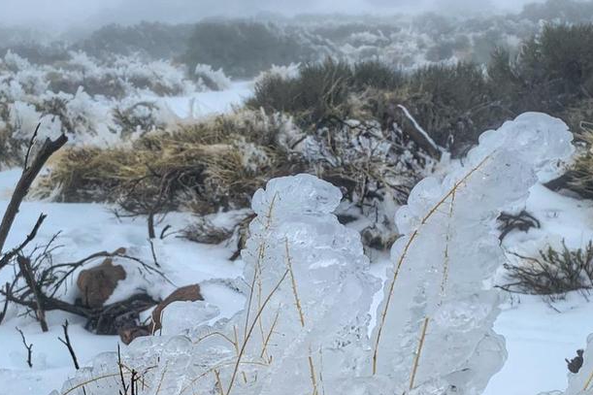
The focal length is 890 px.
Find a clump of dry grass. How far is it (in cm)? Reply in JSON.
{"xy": [180, 167], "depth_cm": 390.0}
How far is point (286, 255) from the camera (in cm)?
98.0
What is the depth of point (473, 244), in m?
0.903
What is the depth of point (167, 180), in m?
3.811
